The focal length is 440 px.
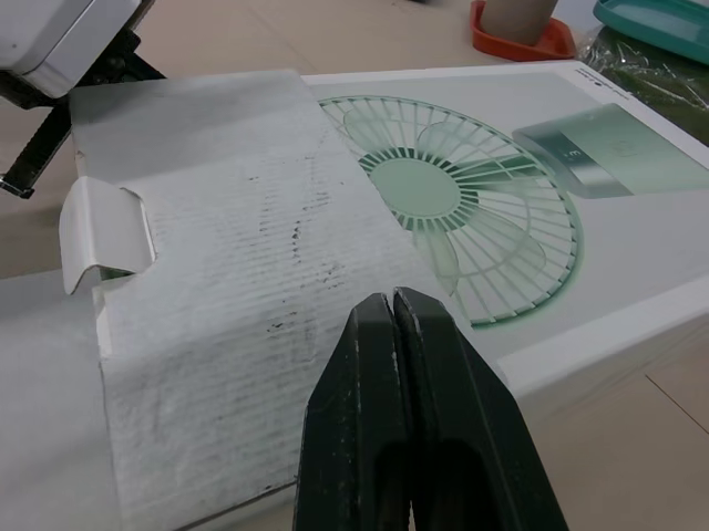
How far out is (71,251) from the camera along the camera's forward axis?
0.351 ft

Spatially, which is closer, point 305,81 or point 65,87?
point 65,87

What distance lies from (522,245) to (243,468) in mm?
97

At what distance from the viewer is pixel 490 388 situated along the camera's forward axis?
67 millimetres

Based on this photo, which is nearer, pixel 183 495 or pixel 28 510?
pixel 183 495

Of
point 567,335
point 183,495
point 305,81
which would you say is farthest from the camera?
point 305,81

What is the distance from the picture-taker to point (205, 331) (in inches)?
3.77

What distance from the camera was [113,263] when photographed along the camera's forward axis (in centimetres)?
10.3

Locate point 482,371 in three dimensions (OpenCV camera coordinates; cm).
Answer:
(2.0, 1.6, 7.0)

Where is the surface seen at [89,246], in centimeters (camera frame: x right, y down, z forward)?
(-6.5, -0.6, 10.5)

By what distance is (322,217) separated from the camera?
12.6cm

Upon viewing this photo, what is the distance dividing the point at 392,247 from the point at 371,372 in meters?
0.06

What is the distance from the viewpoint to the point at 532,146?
169mm

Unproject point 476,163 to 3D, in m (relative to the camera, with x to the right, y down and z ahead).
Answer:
(0.043, -0.038, 0.155)

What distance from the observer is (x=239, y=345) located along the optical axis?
0.312 ft

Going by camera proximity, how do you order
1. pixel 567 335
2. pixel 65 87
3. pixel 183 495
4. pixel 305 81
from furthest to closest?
1. pixel 305 81
2. pixel 65 87
3. pixel 567 335
4. pixel 183 495

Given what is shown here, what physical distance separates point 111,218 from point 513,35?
453 mm

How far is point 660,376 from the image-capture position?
20.9 cm

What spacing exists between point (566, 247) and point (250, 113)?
0.379ft

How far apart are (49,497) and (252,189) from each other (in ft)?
0.40

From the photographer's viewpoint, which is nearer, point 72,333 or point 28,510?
point 28,510

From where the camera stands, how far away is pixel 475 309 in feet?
0.37
